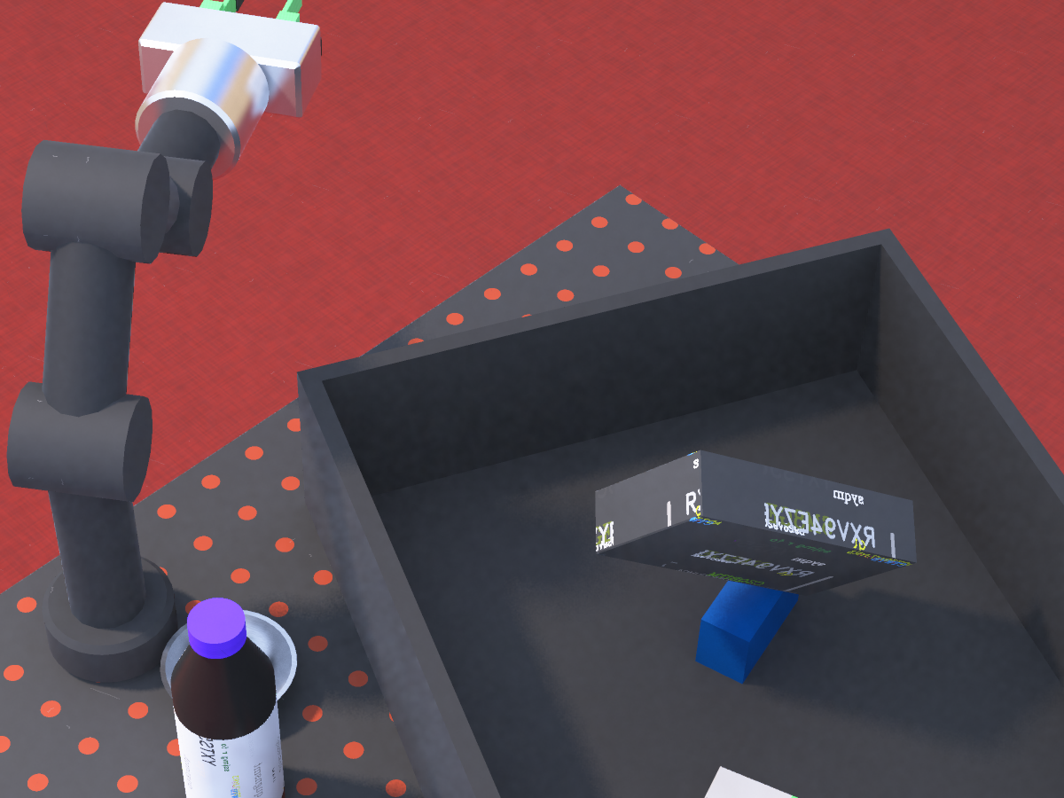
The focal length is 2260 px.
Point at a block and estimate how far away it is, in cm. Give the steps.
Position in the image: (740, 627)
Edge pixels: (711, 668), (763, 588)
Span in pixels = √((763 - 711)² + (668 - 588)²) = 95 px
True span ≈ 5.8 cm
Distance = focal length · true span / span in pixels = 2260 · 5.8 / 95 = 138.0 cm
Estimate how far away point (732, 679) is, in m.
1.359
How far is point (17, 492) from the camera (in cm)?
268.3
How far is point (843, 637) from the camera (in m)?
1.383
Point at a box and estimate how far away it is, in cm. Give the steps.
Position in the image: (754, 525)
Edge pixels: (595, 491), (915, 555)
Span in pixels = √((915 - 595)² + (555 - 491)²) = 326 px
True span ≈ 18.8 cm
Distance = focal length · true span / span in pixels = 2260 · 18.8 / 326 = 130.3 cm
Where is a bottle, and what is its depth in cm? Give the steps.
Position in the image: (226, 708)
Edge pixels: (173, 704), (276, 695)
Span in pixels = √((276 - 173)² + (704 - 695)²) = 103 px
True span ≈ 5.4 cm
Distance = focal length · true span / span in pixels = 2260 · 5.4 / 103 = 118.5 cm
